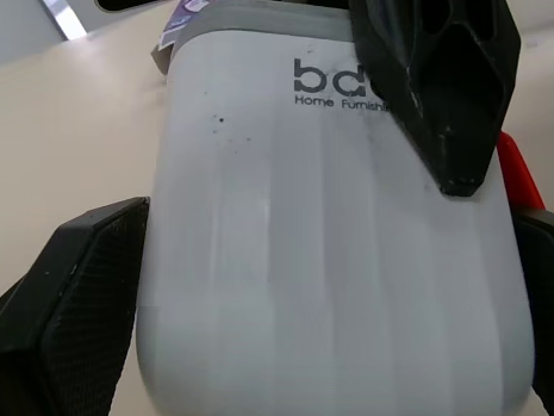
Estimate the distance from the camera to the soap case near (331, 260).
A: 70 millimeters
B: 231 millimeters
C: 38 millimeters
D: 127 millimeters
A
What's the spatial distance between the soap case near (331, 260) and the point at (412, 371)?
19 millimeters.
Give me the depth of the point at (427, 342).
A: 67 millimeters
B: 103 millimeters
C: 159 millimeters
A
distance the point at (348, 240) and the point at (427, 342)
18 millimeters.
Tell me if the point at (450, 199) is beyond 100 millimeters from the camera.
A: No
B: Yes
A
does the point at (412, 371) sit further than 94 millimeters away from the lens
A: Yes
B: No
B
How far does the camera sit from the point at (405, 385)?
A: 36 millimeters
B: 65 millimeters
B
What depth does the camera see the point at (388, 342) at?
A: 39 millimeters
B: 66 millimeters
B
